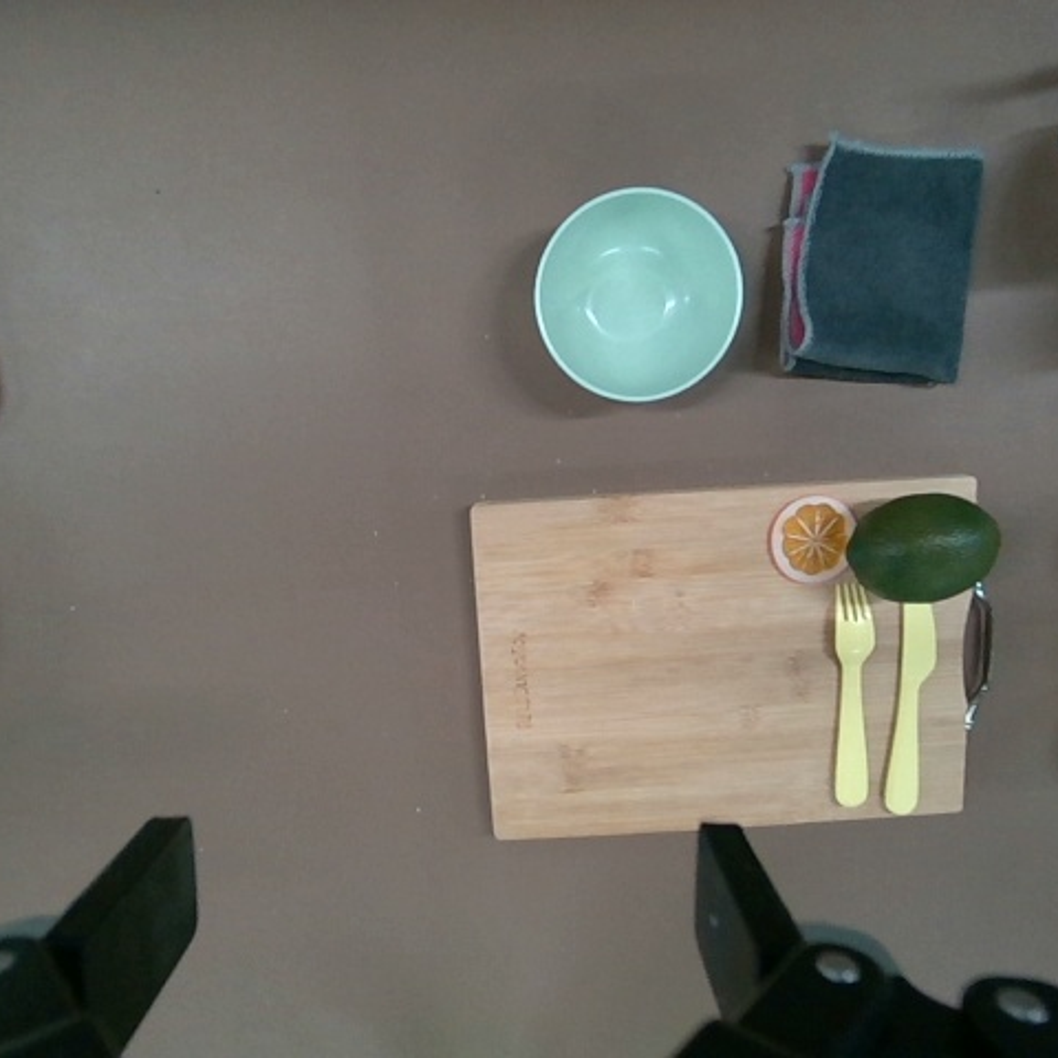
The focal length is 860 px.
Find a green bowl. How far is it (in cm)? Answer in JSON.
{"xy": [640, 287], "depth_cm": 52.7}
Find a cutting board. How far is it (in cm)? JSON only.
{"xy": [660, 673], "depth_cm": 57.4}
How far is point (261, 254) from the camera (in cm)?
54.1
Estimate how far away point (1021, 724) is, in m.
0.593
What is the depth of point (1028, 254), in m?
0.537
